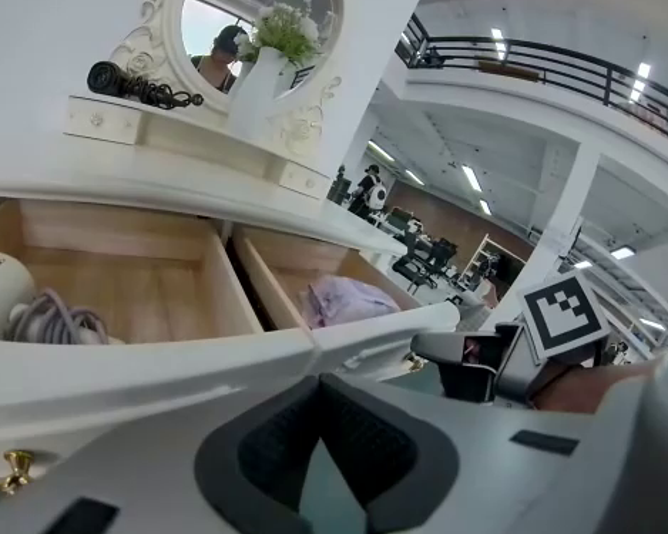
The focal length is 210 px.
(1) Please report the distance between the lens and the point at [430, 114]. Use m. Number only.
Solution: 3.03
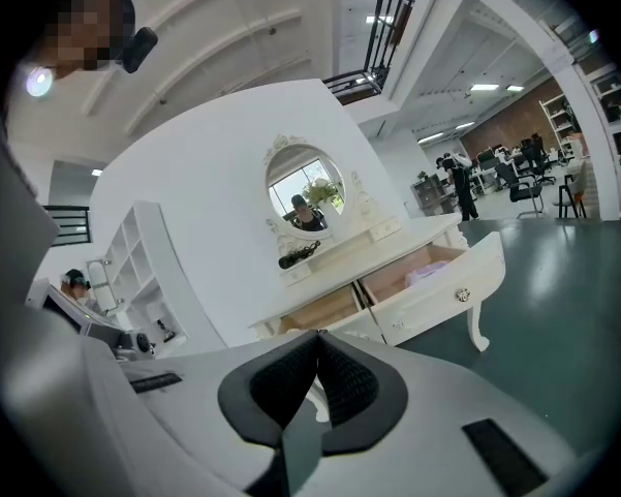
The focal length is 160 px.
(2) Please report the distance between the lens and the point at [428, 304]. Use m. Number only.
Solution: 0.28
